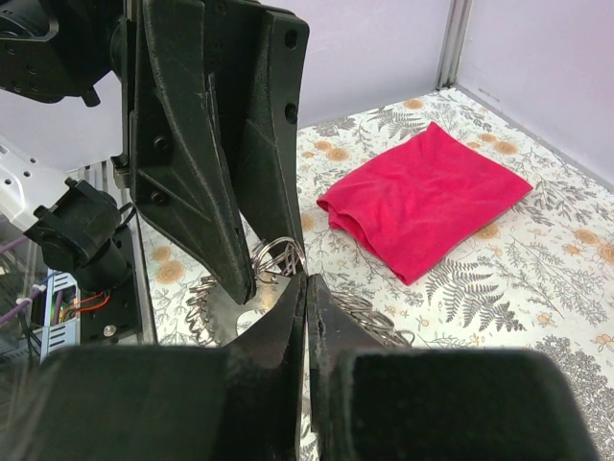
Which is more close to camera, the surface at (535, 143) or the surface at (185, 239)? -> surface at (185, 239)
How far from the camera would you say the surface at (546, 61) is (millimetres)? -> 649
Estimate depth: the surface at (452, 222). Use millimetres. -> 527
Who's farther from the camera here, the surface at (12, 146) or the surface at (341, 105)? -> surface at (341, 105)
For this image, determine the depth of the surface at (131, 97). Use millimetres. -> 157
